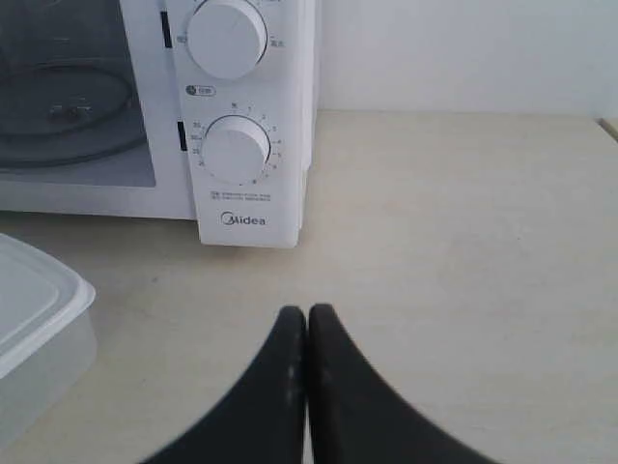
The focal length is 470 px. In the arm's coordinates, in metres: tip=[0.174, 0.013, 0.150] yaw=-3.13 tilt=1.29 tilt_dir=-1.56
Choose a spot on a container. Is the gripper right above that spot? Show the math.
Container: at (34, 324)
Spot straight below the gripper: below the picture
Error right in the picture ≈ -0.150 m
Error up in the picture ≈ 0.103 m
Picture right, in the arm's axes = (cos(yaw), sin(yaw)) = (cos(-3.13), sin(-3.13)) = (-1.000, -0.012)
Picture up, in the arm's axes = (-sin(yaw), cos(yaw)) = (0.012, -1.000)
Move = error right × picture right + error up × picture up = -0.150 × (-1.000, -0.012) + 0.103 × (0.012, -1.000) = (0.151, -0.101) m
Goal = tip + move = (0.174, 0.013) + (0.151, -0.101) = (0.325, -0.088) m
Length of the move = √(0.151² + (-0.101)²) = 0.182 m
Lined up (within 0.02 m)? 0.182 ≥ 0.02, so no
